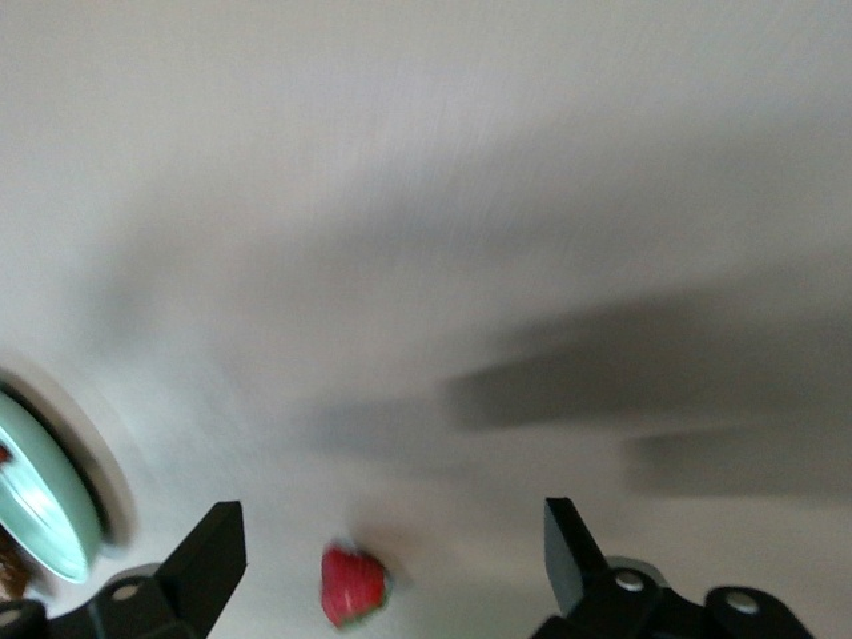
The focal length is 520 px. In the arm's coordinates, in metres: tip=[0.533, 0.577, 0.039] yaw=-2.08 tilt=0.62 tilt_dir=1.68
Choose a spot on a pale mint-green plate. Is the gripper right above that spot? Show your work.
Pale mint-green plate: at (45, 518)
Where the gripper would land: (451, 439)
Error right in the picture ≈ -0.386 m
Error up in the picture ≈ -0.224 m
Picture right, in the arm's axes = (cos(yaw), sin(yaw)) = (cos(-2.08), sin(-2.08)) = (-0.487, -0.873)
Picture up, in the arm's axes = (-sin(yaw), cos(yaw)) = (0.873, -0.487)
Move = error right * picture right + error up * picture up = -0.386 * (-0.487, -0.873) + (-0.224) * (0.873, -0.487) = (-0.008, 0.446) m
Target = tip + move = (0.533, 0.577) + (-0.008, 0.446) = (0.525, 1.023) m
Length of the move = sqrt((-0.008)^2 + 0.446^2) = 0.446 m
Lined up (within 0.02 m)? 0.446 >= 0.02, so no
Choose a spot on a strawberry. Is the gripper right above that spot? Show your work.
Strawberry: at (356, 582)
Where the gripper would land: (451, 439)
Error right in the picture ≈ -0.044 m
Error up in the picture ≈ -0.094 m
Picture right, in the arm's axes = (cos(yaw), sin(yaw)) = (cos(-2.08), sin(-2.08)) = (-0.487, -0.873)
Picture up, in the arm's axes = (-sin(yaw), cos(yaw)) = (0.873, -0.487)
Move = error right * picture right + error up * picture up = -0.044 * (-0.487, -0.873) + (-0.094) * (0.873, -0.487) = (-0.061, 0.084) m
Target = tip + move = (0.533, 0.577) + (-0.061, 0.084) = (0.472, 0.661) m
Length of the move = sqrt((-0.061)^2 + 0.084^2) = 0.104 m
Lined up (within 0.02 m)? 0.104 >= 0.02, so no
